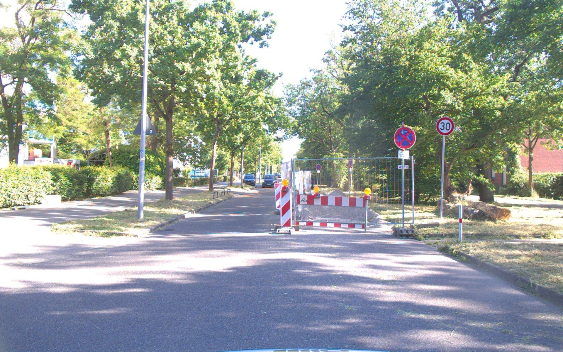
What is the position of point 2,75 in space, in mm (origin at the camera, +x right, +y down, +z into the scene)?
(-14385, -4739, 24036)

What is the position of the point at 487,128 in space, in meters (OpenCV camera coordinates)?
(8.82, -1.86, 20.72)

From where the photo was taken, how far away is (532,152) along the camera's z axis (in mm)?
42365

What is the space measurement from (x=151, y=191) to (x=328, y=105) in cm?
1566

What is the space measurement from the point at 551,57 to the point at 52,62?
73.3 ft

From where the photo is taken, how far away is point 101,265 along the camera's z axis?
8.49 m

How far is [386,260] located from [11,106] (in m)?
25.1

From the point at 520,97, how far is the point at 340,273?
16.3m

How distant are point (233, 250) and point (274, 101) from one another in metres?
30.3

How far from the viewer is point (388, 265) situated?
332 inches

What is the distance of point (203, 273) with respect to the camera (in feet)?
25.2

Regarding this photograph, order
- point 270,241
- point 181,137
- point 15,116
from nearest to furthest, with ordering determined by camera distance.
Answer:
point 270,241 < point 15,116 < point 181,137

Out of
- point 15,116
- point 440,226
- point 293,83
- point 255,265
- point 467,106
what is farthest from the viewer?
point 293,83

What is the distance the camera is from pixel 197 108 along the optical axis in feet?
88.8

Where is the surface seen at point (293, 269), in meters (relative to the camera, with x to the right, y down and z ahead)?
(0.12, 1.52, 7.84)

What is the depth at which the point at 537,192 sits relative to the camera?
37.6 meters

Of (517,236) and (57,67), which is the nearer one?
(517,236)

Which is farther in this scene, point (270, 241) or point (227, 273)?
point (270, 241)

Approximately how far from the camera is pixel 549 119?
20.3 meters

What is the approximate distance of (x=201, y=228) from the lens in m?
14.4

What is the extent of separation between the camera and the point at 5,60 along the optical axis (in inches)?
877

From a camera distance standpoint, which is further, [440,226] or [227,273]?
[440,226]

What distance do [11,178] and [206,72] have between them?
8266 millimetres
